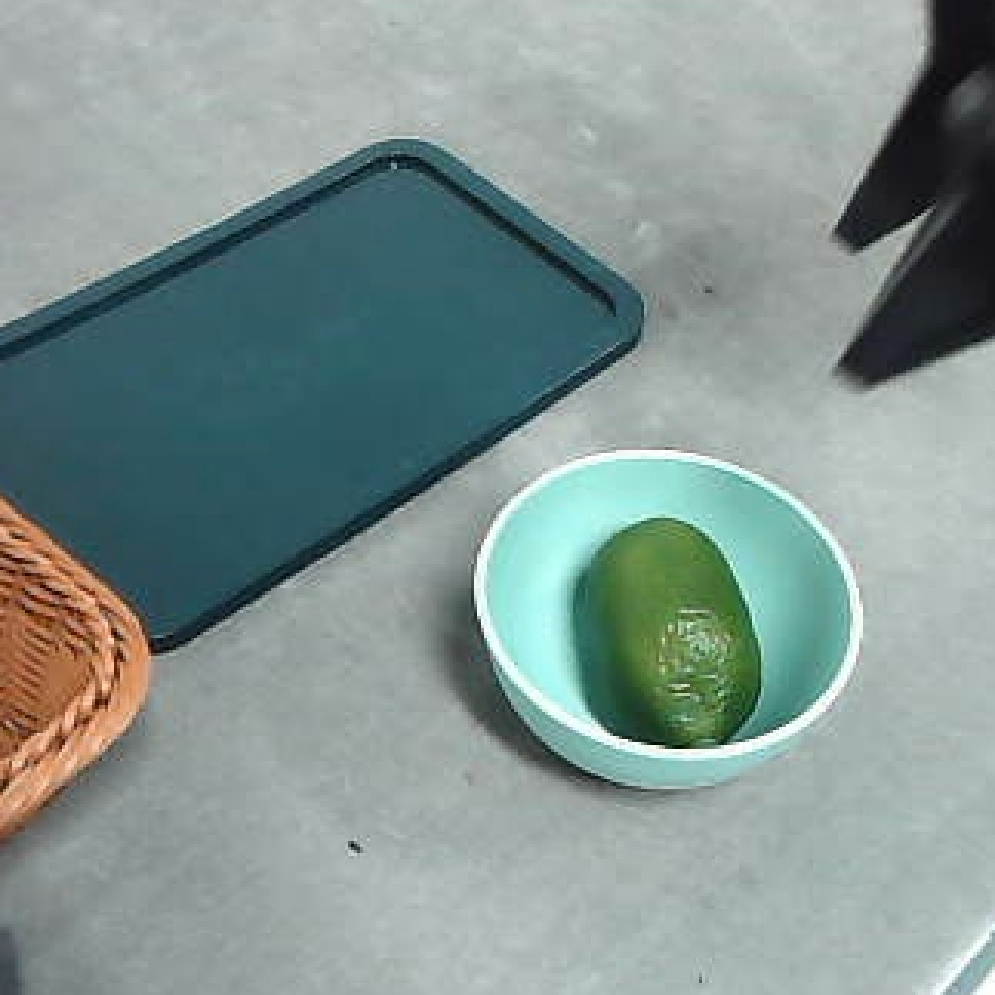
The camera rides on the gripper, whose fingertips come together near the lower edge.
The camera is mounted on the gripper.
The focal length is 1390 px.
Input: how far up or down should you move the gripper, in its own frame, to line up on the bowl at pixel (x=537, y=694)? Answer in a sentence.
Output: The gripper's vertical error to the bowl at pixel (x=537, y=694), expressed in its own frame, is 10.0cm down.
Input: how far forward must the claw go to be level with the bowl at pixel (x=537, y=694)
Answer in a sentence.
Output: Measured along the approach axis, the fingertips are short of the bowl at pixel (x=537, y=694) by 28.4cm.
